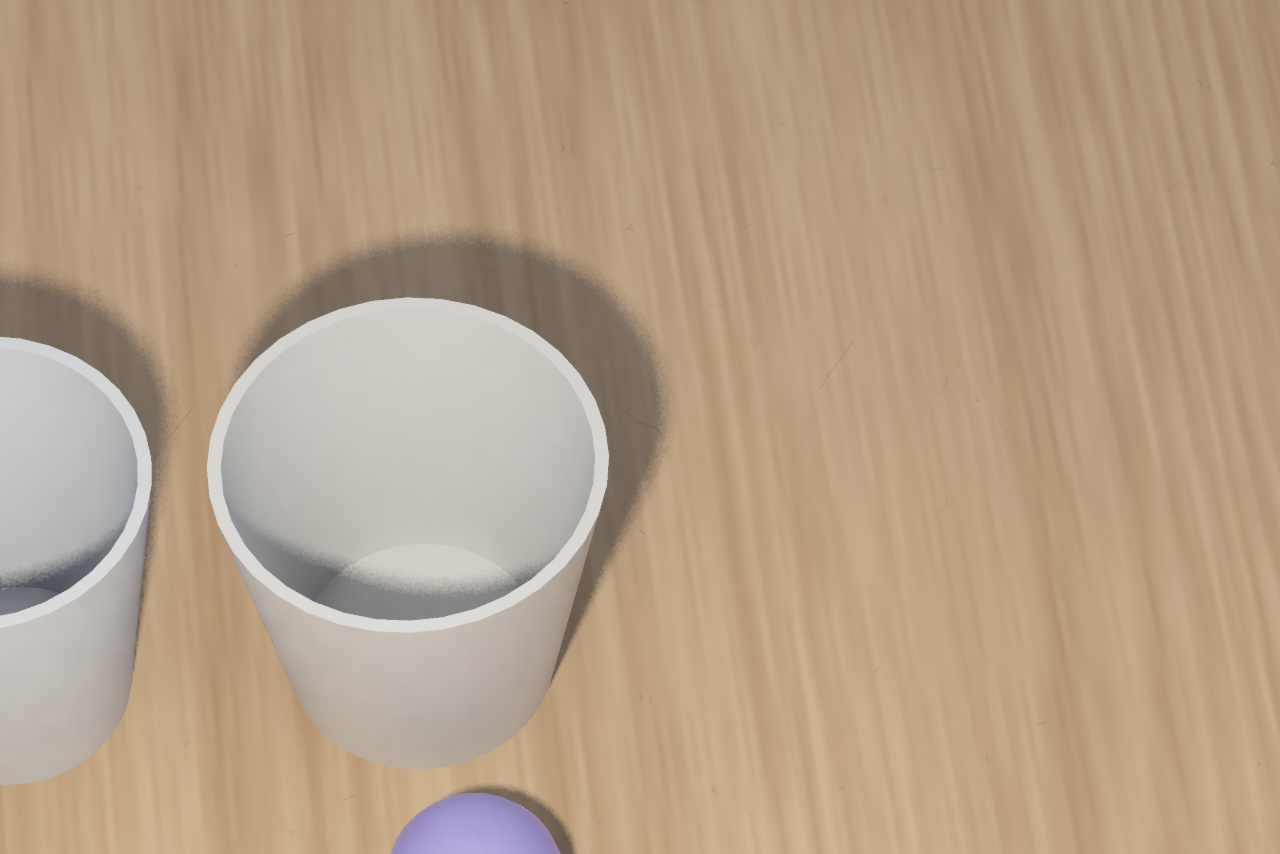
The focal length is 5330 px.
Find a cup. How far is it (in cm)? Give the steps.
Position in the image: (411, 520)
Endpoints: (329, 738), (454, 302)
Apparent size = sqrt((454 - 329)^2 + (738 - 302)^2) = 454 px
True size ≈ 10.5 cm
Distance = focal length * true size / apparent size = 5330 * 10.5 / 454 = 123.3 cm
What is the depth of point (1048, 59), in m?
1.327
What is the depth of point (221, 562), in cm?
124.5
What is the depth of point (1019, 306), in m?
1.285
